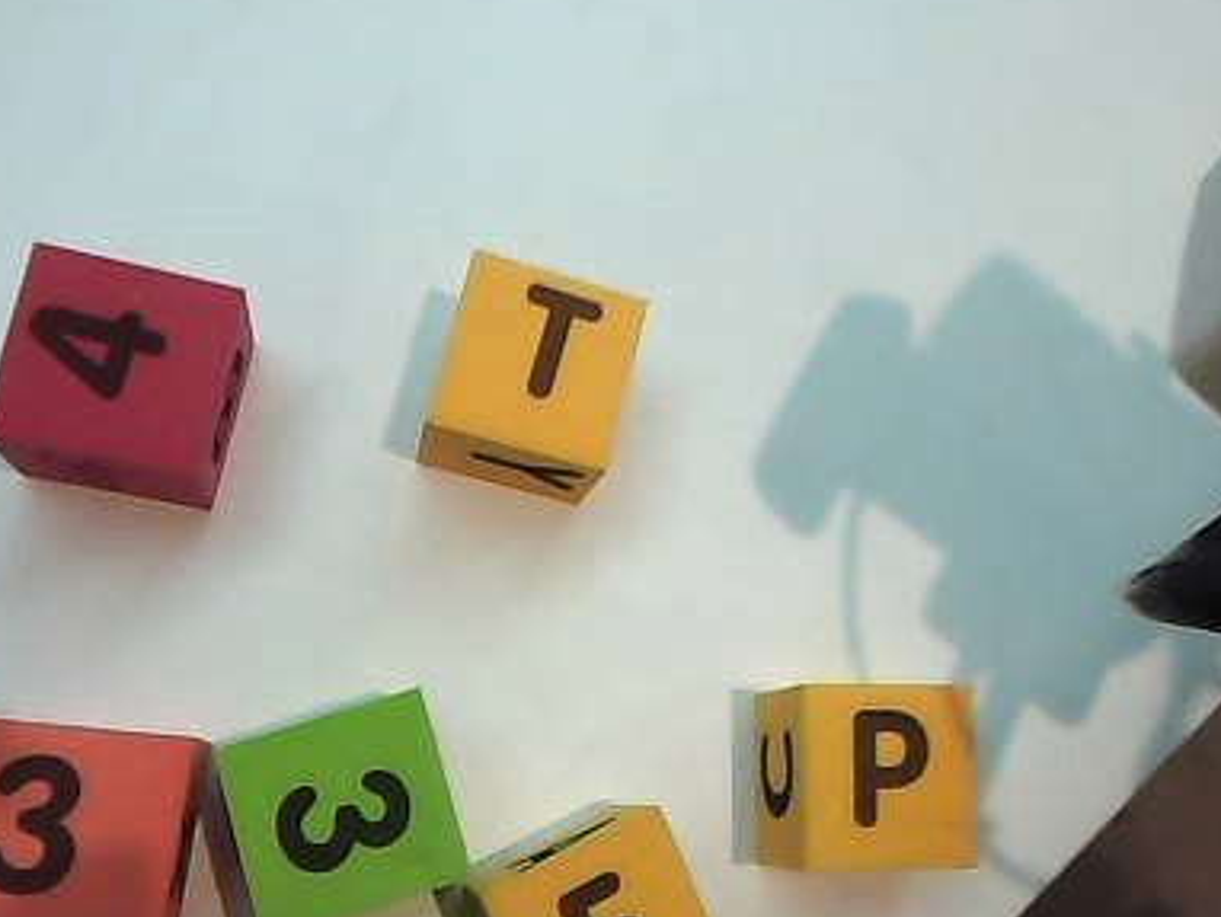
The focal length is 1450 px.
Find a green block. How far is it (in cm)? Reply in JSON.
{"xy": [343, 816], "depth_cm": 35.5}
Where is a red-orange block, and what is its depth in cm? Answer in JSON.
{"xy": [62, 841], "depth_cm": 33.8}
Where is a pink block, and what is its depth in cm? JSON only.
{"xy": [116, 372], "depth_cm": 36.1}
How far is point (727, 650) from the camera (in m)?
0.441
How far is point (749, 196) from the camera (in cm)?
47.3
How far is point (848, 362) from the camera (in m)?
0.472
